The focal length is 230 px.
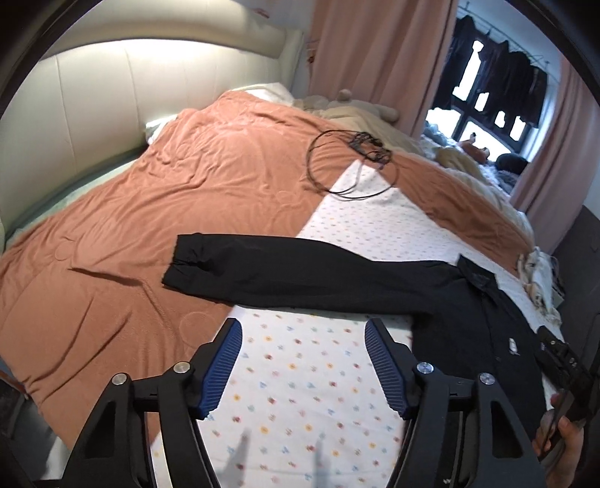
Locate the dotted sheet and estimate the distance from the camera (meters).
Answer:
(300, 375), 0.250 meters

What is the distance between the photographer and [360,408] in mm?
234

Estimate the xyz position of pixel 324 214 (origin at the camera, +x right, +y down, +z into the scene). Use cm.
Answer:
(5.8, -10.7, 53.9)

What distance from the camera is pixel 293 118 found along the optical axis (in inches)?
27.39

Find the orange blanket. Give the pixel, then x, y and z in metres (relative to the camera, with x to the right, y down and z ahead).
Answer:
[131, 225], at (-0.307, -0.063, 0.338)

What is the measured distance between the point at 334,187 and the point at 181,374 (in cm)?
62.0

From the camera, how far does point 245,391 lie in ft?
0.712

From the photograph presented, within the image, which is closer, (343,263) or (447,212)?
(343,263)

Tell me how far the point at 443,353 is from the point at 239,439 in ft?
1.070

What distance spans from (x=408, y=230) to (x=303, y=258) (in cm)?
38.5

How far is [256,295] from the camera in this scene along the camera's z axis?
0.313m

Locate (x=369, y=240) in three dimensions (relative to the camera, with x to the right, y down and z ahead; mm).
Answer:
(162, -45, 516)

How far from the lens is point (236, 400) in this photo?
206 millimetres

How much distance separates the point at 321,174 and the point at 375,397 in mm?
570

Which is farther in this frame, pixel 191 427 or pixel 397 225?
pixel 397 225

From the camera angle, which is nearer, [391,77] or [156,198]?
[156,198]

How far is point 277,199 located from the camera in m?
0.540

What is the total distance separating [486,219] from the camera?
2.272ft

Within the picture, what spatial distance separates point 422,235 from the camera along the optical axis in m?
0.615

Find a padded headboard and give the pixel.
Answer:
[113,94]
